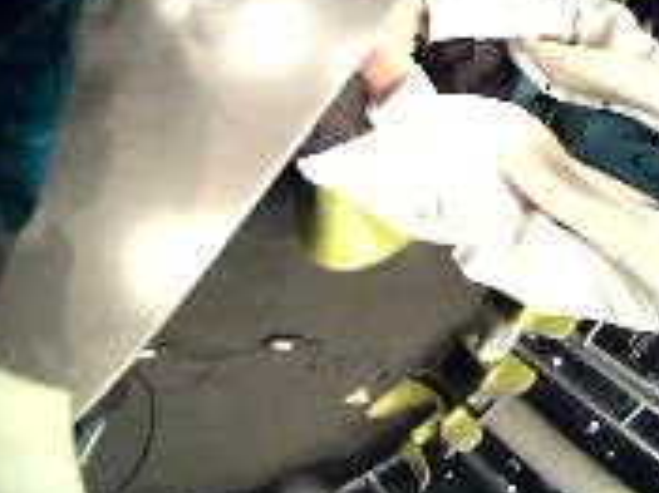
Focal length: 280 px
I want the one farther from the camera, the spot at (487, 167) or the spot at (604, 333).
the spot at (604, 333)

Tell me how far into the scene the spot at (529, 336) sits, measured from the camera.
about 3.08 m

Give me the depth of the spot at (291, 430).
about 1.82 m

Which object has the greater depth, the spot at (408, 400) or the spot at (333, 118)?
the spot at (408, 400)

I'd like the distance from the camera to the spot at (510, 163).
about 0.32 m

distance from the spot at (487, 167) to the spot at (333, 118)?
about 0.21 m

